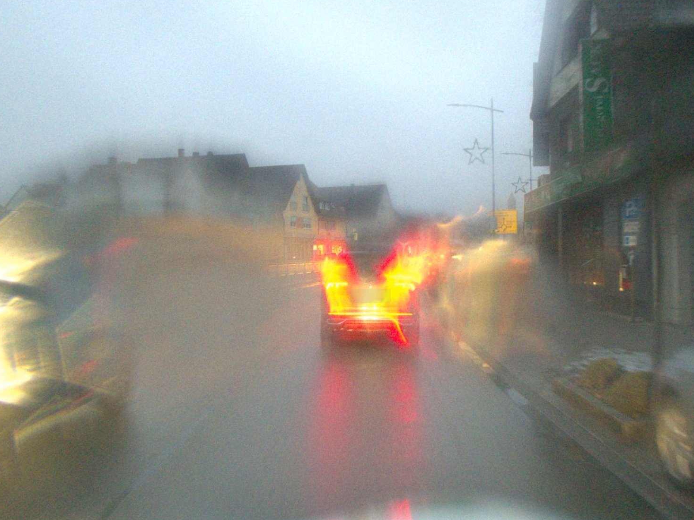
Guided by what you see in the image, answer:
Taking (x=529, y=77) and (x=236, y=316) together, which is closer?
(x=529, y=77)

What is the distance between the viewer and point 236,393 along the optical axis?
27.9 feet

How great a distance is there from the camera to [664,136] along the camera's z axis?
23.8 feet

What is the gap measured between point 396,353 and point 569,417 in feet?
17.8

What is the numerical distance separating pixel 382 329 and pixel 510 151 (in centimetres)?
3817

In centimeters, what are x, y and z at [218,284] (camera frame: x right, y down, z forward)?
(-448, 80, 2675)

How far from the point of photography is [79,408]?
20.6 ft

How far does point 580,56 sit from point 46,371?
17.2ft

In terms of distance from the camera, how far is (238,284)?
28.6m

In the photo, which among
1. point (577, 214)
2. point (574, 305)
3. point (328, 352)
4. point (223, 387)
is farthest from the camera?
point (577, 214)

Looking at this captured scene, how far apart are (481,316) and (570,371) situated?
8.31 meters

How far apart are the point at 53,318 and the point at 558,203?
189 inches

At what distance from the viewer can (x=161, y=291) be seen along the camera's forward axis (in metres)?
20.9

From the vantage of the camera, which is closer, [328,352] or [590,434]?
[590,434]

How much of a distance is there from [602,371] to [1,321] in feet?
19.0

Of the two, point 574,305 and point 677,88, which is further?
point 574,305

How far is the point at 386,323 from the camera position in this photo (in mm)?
12855

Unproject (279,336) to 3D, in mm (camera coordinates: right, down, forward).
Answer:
(-1285, 1393, 14595)

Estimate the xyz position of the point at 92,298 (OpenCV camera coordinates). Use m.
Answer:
(-2.12, 0.31, 6.45)

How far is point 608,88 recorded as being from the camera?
295 inches

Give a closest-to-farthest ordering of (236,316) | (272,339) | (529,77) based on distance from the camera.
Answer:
1. (529,77)
2. (272,339)
3. (236,316)

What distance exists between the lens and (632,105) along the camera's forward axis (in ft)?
27.6

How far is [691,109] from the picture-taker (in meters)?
7.38
